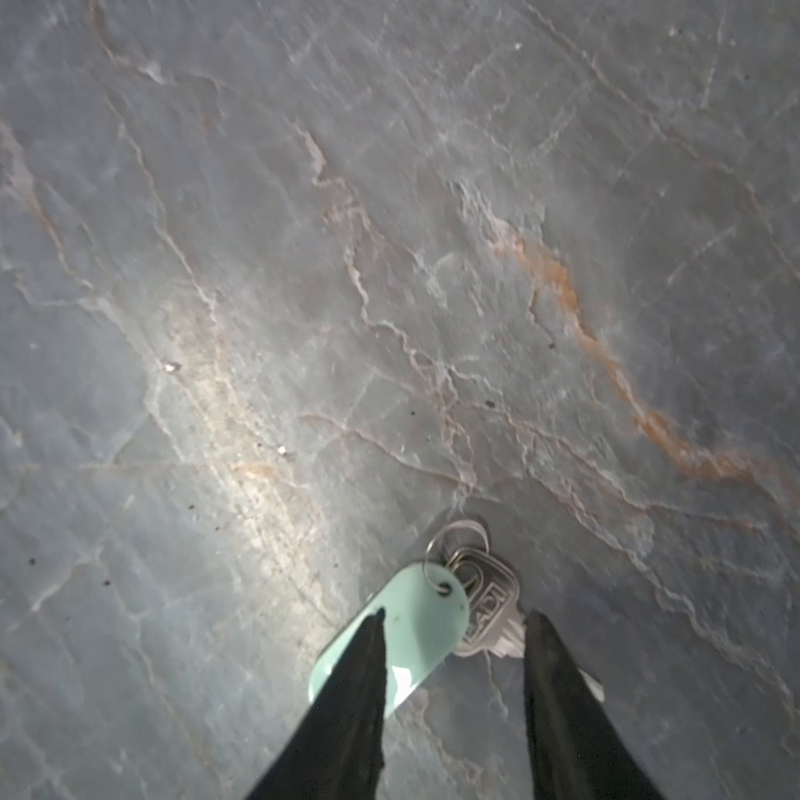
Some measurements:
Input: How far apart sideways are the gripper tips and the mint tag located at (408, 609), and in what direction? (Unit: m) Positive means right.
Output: -0.010
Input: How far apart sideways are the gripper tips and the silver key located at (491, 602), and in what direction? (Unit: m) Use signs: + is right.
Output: +0.011
